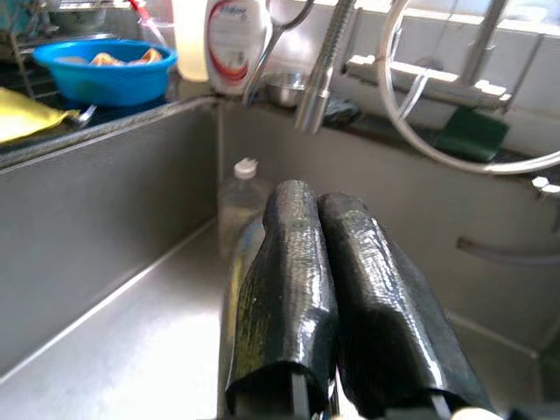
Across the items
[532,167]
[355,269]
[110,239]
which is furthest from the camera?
[110,239]

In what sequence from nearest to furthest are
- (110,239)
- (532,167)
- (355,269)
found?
(355,269), (532,167), (110,239)

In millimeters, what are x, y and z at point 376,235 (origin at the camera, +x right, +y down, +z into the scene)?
(19, 6, 69)

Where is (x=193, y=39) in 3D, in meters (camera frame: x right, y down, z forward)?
(-0.131, -0.252, 0.532)

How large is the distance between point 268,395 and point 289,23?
0.484m

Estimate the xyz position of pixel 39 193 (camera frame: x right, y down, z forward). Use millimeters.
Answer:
(-237, -11, 342)

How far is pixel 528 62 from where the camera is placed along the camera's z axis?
35.0 cm

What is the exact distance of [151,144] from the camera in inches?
17.67

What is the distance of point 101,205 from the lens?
41.2 centimetres

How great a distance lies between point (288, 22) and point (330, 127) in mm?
156

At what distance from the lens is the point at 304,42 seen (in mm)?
482

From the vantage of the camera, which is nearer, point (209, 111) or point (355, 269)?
point (355, 269)

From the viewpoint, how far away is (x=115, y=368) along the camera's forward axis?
39.1 centimetres

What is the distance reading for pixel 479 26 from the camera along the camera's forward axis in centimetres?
35.2

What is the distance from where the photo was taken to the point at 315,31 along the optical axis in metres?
0.467

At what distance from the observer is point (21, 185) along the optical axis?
12.75 inches

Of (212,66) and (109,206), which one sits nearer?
(109,206)

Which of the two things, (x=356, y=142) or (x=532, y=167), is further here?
(x=356, y=142)

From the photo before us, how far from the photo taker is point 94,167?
0.386 metres

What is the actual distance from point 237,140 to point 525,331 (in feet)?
1.560

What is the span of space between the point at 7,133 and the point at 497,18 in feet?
1.611

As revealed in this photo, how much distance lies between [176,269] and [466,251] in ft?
1.328

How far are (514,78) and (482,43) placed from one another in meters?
0.050
